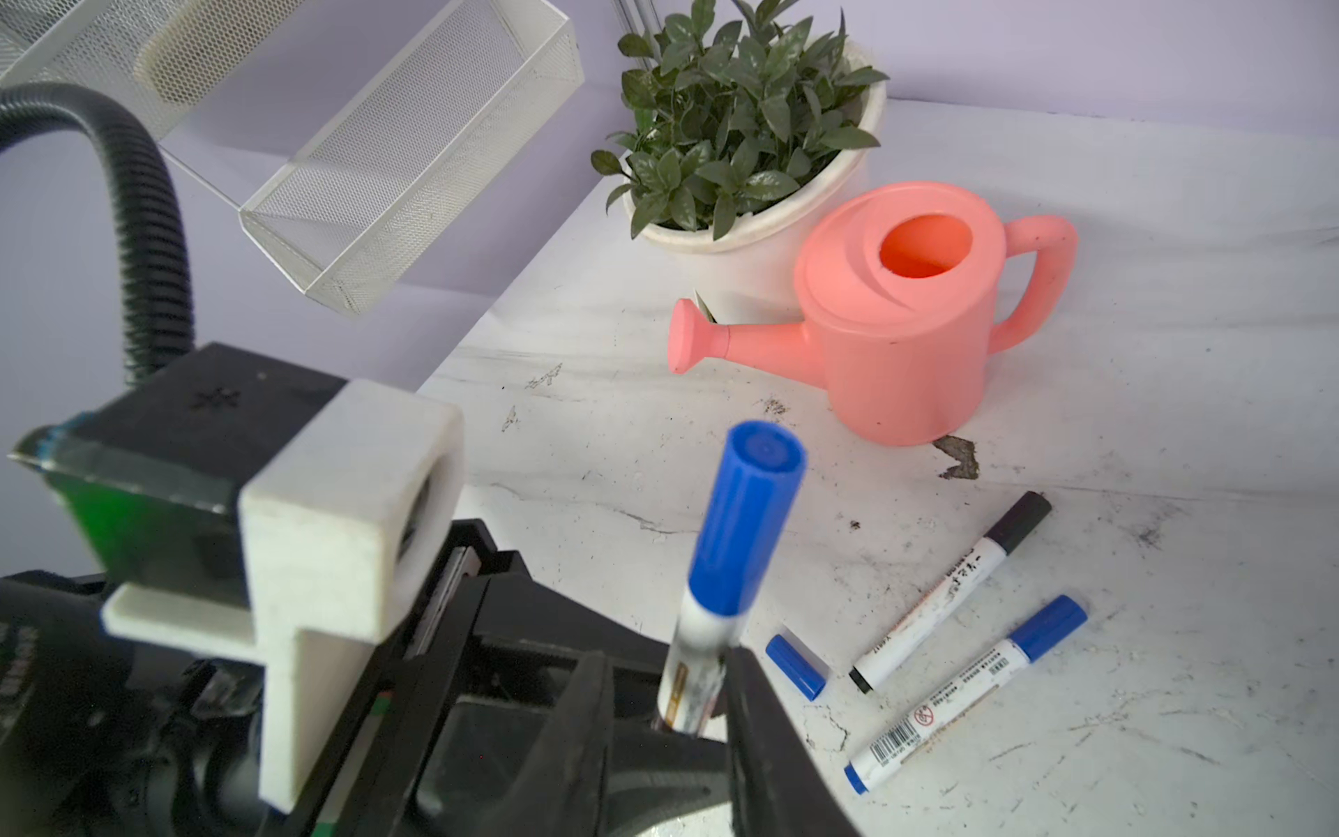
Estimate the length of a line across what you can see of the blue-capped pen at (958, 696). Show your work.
Physical size ≈ 13.8 cm
Endpoints: (849, 783), (1077, 603)
Size in pixels = sqrt((1077 - 849)^2 + (783 - 603)^2) = 290 px
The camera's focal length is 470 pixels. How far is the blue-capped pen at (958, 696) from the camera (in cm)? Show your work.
Distance = focal length * physical size / size in pixels = 470 * 13.8 / 290 = 22.4 cm
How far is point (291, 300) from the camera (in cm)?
51.0
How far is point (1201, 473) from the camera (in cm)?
23.6
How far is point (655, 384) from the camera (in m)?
0.424
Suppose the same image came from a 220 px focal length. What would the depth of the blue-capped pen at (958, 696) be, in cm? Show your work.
Distance = focal length * physical size / size in pixels = 220 * 13.8 / 290 = 10.5 cm
